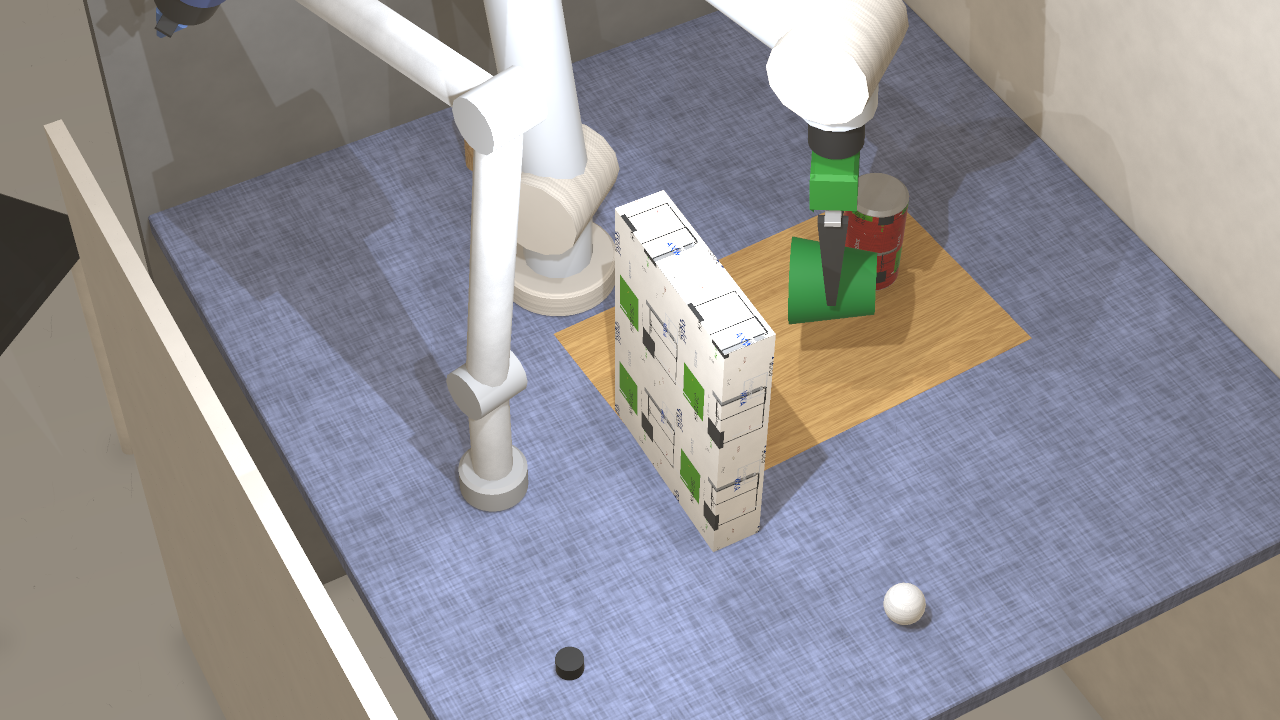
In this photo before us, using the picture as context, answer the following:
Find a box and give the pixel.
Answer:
[691,369]

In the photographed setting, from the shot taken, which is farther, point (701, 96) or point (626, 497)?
point (701, 96)

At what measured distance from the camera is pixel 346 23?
179.1 cm

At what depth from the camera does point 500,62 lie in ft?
6.79

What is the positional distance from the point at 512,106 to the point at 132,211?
196.8 centimetres

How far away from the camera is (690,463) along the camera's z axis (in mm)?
2039

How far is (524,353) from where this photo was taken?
2243mm

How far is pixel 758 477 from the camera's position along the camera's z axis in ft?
6.63

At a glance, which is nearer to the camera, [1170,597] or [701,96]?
[1170,597]

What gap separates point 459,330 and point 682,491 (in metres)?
0.33

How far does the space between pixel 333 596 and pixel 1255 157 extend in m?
1.47

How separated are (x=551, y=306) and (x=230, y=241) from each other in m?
0.38

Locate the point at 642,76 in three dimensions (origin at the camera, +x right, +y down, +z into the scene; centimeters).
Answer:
(0.3, -33.9, 253.4)

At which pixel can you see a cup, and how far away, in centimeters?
(813,287), 210.2 centimeters

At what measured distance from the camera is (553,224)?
217.7 cm

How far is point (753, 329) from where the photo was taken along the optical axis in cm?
187.2

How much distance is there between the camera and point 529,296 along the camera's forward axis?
226.0cm

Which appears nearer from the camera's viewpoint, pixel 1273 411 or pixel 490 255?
pixel 490 255

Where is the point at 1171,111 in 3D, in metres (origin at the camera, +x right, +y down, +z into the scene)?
(0.559, -0.262, 2.232)
